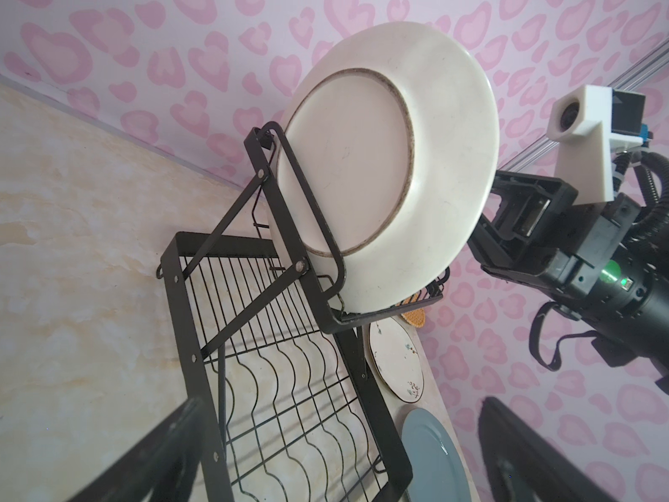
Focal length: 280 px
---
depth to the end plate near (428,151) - 7.1 inches
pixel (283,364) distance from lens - 18.2 inches
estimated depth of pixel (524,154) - 30.7 inches
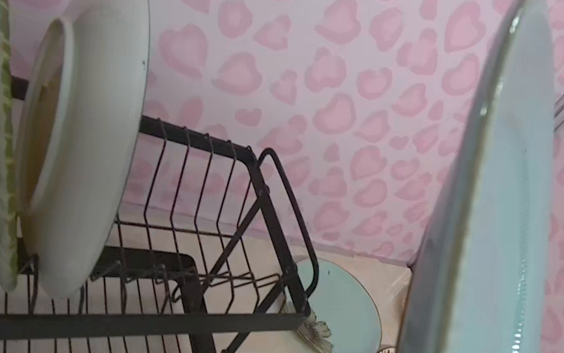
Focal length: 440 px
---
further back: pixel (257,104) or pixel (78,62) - Pixel (257,104)
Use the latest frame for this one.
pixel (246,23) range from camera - 23.9 inches
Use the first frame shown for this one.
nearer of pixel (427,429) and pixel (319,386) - Pixel (319,386)
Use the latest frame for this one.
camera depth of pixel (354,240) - 36.0 inches
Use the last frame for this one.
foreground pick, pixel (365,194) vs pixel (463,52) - Pixel (463,52)
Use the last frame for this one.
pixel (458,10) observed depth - 25.2 inches
